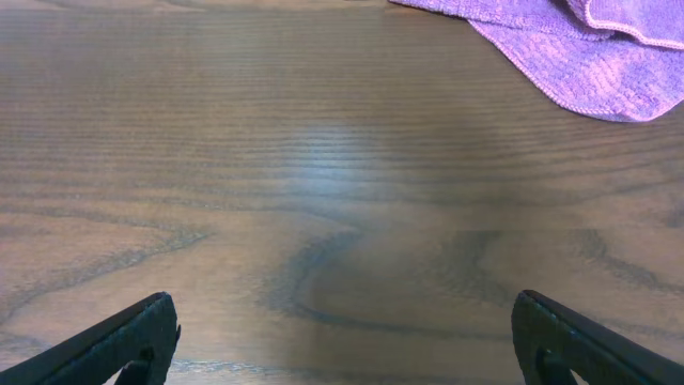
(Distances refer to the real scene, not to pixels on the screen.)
[INFO] direct distance the point at 387,143–the point at 663,42: 0.208 m
[INFO] range the point at 325,160 to the point at 617,316: 0.174 m
[INFO] viewer distance to the point at 331,125: 0.220 m
[INFO] depth of the point at 325,160: 0.209 m
[INFO] range delta the point at 663,42 minus the point at 622,220: 0.041 m
[INFO] the point at 253,151 depth estimate: 0.211 m
